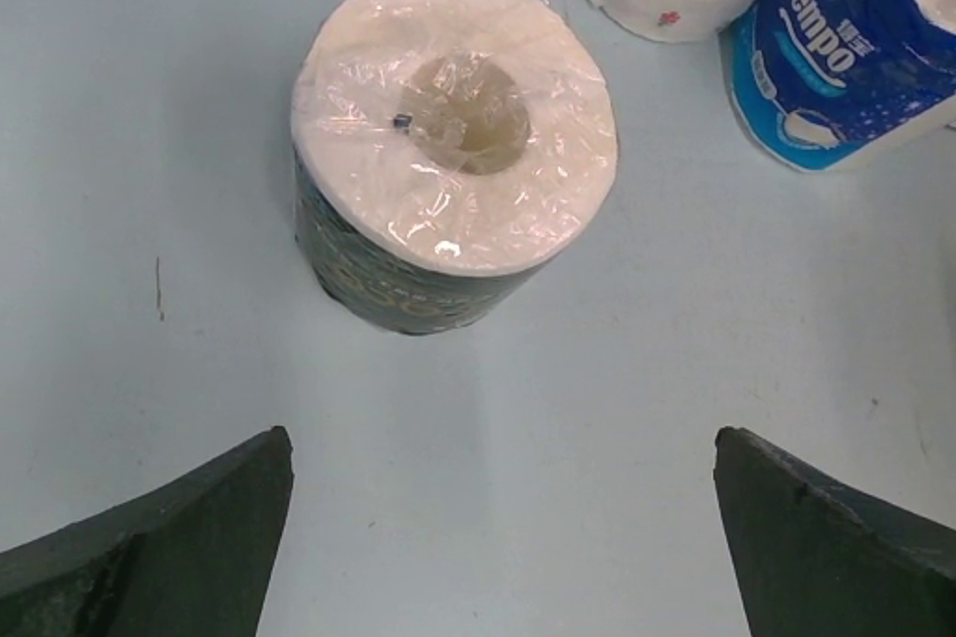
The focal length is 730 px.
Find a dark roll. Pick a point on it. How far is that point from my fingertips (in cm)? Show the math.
Where the fingertips would meet: pixel (499, 441), depth ≈ 14.9 cm
Dark roll: pixel (452, 144), depth ≈ 21.6 cm
Ahead = object depth − fingertip depth = 21.6 − 14.9 = 6.7 cm
Right of the fingertips ≈ -1.5 cm
Down from the fingertips ≈ -8.0 cm
Straight-line distance = √(ahead² + right² + down²) = √(6.7² + (-1.5)² + (-8.0)²) = 10.5 cm
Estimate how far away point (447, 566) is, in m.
0.294
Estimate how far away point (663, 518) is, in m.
0.324
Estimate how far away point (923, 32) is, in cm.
27.5
